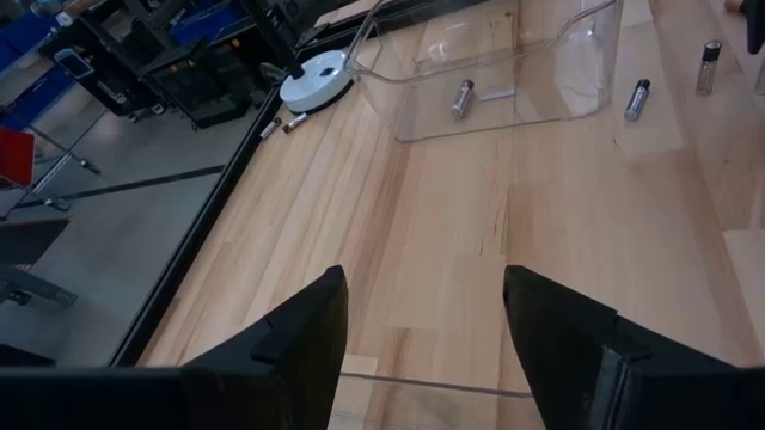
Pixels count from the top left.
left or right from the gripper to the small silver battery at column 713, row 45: right
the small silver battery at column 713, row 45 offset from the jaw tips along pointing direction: 23 cm
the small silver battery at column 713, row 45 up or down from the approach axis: up
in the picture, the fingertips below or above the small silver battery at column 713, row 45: below
